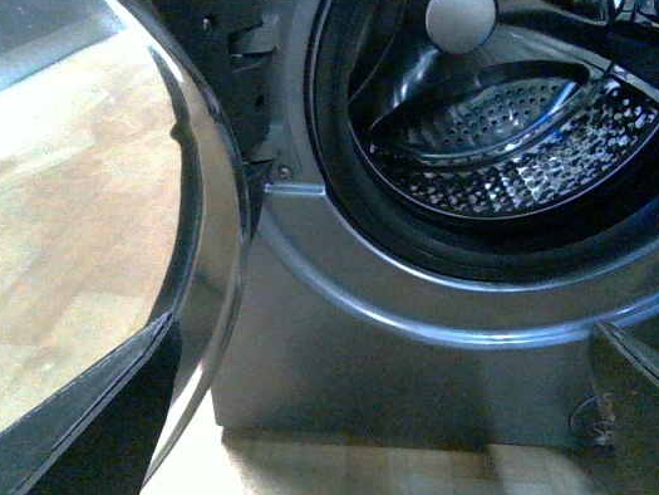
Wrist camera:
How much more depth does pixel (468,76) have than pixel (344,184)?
It's 14.4 inches deeper.
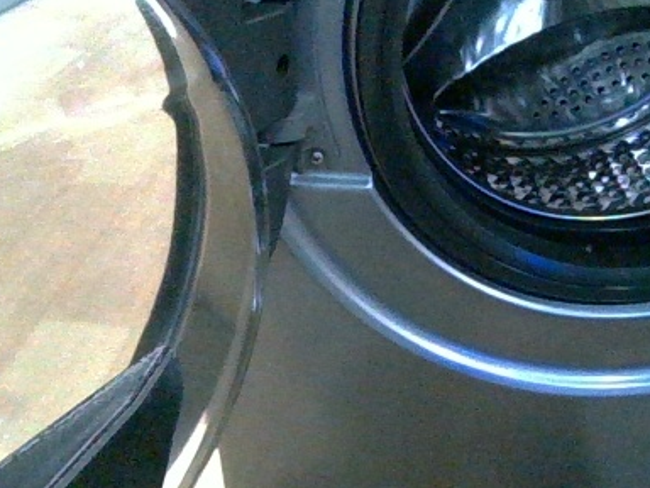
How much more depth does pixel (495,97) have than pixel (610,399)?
It's 12.1 inches deeper.
